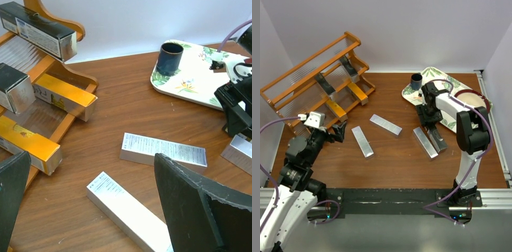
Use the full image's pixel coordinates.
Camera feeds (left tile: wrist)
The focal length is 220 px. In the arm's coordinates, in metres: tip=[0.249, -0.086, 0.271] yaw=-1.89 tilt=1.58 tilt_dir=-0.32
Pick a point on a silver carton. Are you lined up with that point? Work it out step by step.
Silver carton: pixel (127, 208)
Going straight down, the gripper lands at: (89, 246)
Gap right in the picture ≈ 0.060 m
Gap up in the picture ≈ 0.047 m
Picture right, in the arm's axes = (cos(yaw), sin(yaw)) = (cos(-1.89), sin(-1.89)) = (-0.314, -0.949)
Picture up, in the arm's axes = (-sin(yaw), cos(yaw)) = (0.949, -0.314)
Move = gap right * picture right + gap up * picture up = 0.060 * (-0.314, -0.949) + 0.047 * (0.949, -0.314) = (0.026, -0.072) m
New position = tip + move = (0.249, -0.086) + (0.026, -0.072) = (0.275, -0.158) m
Distance to move = sqrt(0.026^2 + (-0.072)^2) = 0.077 m
Lined up (within 0.02 m)? 0.077 >= 0.02, so no
